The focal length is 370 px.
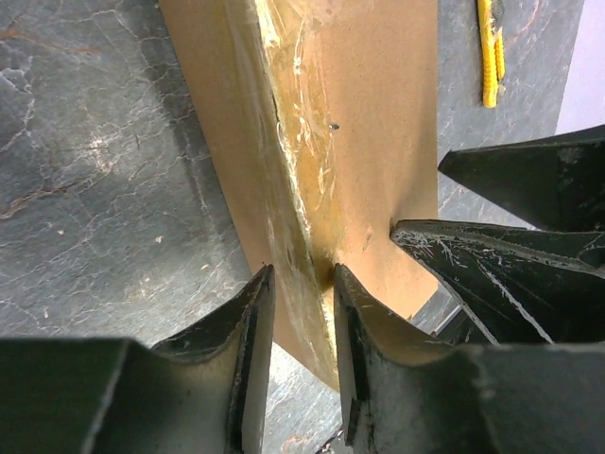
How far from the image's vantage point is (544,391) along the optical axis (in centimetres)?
3.1

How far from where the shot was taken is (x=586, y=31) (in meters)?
0.498

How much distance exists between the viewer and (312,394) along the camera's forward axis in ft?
0.845

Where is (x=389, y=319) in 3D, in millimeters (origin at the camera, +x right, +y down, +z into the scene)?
(20, 23, 92)

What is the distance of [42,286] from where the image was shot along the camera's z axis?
12.1cm

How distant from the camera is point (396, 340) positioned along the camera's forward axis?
77 mm

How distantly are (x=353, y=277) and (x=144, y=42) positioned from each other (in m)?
0.107

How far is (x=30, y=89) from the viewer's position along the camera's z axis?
10.6 centimetres

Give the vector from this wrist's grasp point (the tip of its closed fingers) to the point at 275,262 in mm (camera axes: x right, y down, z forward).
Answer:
(-11, -5, 3)

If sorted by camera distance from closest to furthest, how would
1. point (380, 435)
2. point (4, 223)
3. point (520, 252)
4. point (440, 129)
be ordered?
1. point (380, 435)
2. point (4, 223)
3. point (520, 252)
4. point (440, 129)

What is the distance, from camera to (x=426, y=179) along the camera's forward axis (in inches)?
7.24

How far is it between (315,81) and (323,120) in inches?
0.48

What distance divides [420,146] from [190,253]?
0.113m

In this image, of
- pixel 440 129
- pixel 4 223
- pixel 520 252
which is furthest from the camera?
pixel 440 129

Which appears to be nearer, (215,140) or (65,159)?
(65,159)

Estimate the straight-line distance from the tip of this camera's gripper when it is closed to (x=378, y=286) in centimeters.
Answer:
4.7

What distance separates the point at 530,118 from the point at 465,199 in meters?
0.167

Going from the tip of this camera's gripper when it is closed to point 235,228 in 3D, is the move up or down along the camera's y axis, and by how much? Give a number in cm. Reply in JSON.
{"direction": "up", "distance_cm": 1.9}

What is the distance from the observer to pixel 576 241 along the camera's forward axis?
124 millimetres

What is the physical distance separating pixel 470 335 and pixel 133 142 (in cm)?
41.8

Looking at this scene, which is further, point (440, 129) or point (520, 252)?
point (440, 129)

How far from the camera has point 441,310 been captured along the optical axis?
396mm

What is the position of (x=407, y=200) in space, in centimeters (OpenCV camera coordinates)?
(4.7, -1.3, 17.6)

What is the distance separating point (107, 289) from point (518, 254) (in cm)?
15.3

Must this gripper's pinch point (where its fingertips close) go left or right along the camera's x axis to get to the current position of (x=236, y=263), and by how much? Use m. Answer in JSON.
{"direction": "left", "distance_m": 0.032}

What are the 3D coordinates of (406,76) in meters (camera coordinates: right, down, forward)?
(0.039, -0.060, 0.146)

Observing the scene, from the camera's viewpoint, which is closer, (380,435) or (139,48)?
(380,435)
